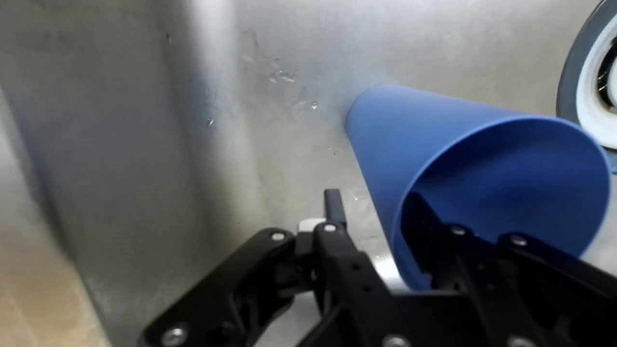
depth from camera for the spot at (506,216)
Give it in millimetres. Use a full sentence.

Along the camera's viewing axis, the spot at (506,216) is 185 millimetres out.

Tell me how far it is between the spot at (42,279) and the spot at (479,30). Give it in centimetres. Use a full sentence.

The distance of the spot at (42,279) from the spot at (479,30) is about 28.7 centimetres.

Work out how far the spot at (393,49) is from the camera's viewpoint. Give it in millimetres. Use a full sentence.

From where the picture was taken, the spot at (393,49) is about 254 millimetres away.

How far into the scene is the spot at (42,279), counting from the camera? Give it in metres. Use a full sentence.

The spot at (42,279) is at a depth of 0.106 metres.

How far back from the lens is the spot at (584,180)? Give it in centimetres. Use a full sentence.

Seen from the camera, the spot at (584,180) lies at a depth of 15.0 centimetres.

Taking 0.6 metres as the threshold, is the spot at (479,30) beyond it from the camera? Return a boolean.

False

